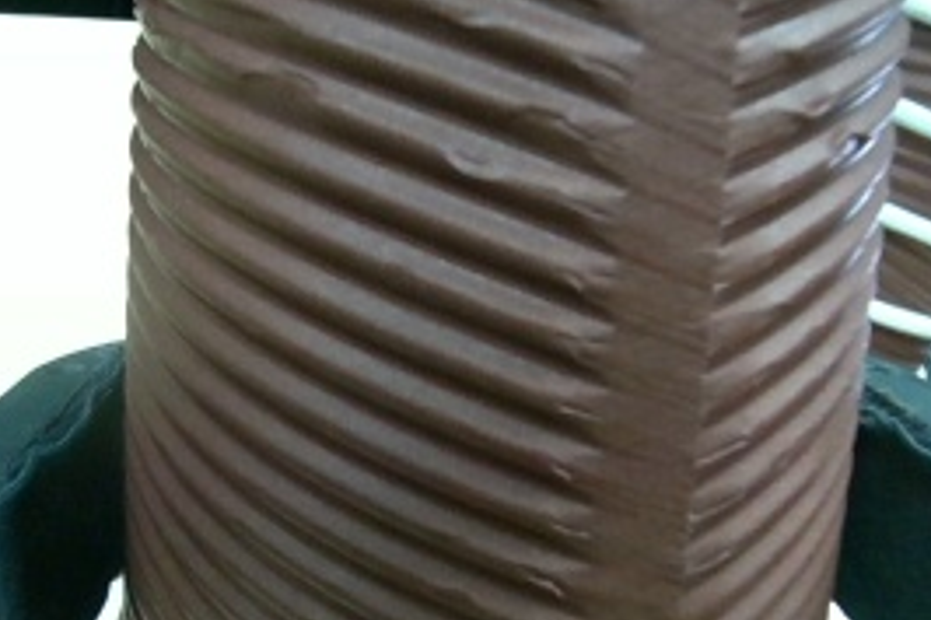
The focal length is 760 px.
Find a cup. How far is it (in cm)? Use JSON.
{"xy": [491, 355], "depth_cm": 5.1}
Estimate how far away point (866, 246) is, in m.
0.060
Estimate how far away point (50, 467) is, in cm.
6.9
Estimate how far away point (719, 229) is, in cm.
4.9
